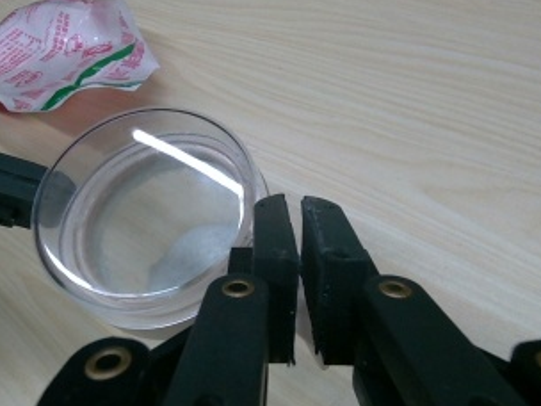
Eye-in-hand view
Is the surface at [301, 141] further away from the camera than the surface at [269, 8]? Write 1 for yes and 0 for no.
0
Is the surface at [73, 38] further away from the camera than the surface at [355, 250]? Write 1 for yes and 0 for no.
1
Is the surface at [32, 367] further away from the camera than the surface at [235, 66]? Write 1 for yes and 0 for no.
0
Calculate the distance from the surface at [235, 66] to the surface at [355, 250].
268 mm
What's the distance between the surface at [73, 38] and the surface at [301, 141]?
189 mm
If you stretched a string from the surface at [289, 116] straight to the surface at [269, 8], how long would it be?
133 mm
